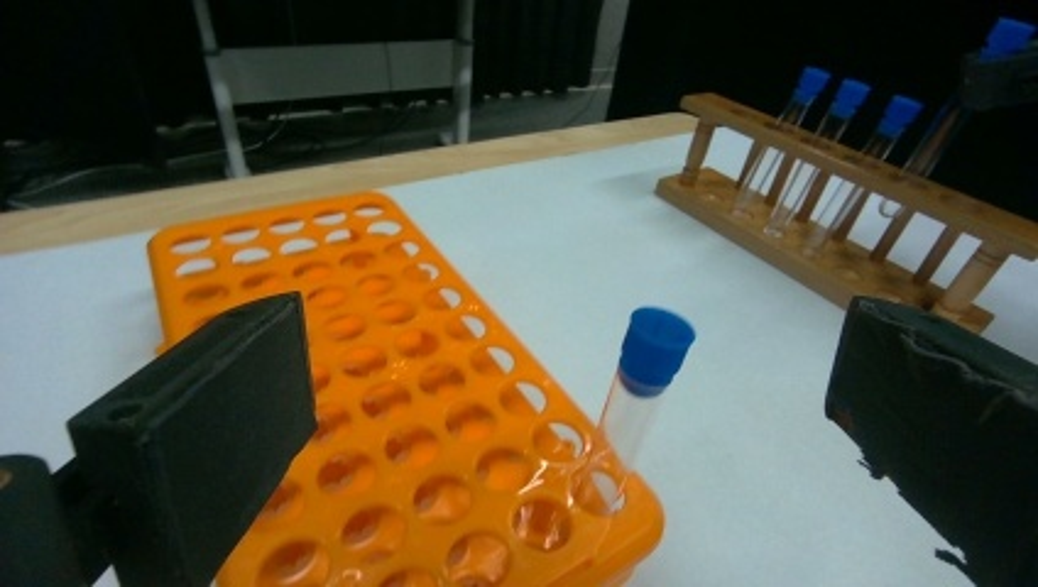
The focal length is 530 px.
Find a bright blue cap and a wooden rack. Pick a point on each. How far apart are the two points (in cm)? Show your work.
Bright blue cap: pixel (662, 336), depth ≈ 12.9 cm
Wooden rack: pixel (853, 270), depth ≈ 37.0 cm
Offset across the image ≈ 20.1 cm
Depth offset = 37.0 - 12.9 = 24.1 cm
Distance = √(offset across the image² + depth offset²) = √(20.1² + 24.1²) = 31.4 cm
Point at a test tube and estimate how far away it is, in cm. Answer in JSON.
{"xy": [853, 91], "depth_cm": 33.3}
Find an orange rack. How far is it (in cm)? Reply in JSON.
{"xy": [427, 497], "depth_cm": 17.0}
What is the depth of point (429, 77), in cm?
178.2
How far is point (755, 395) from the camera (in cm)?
28.4
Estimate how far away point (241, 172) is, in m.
1.588
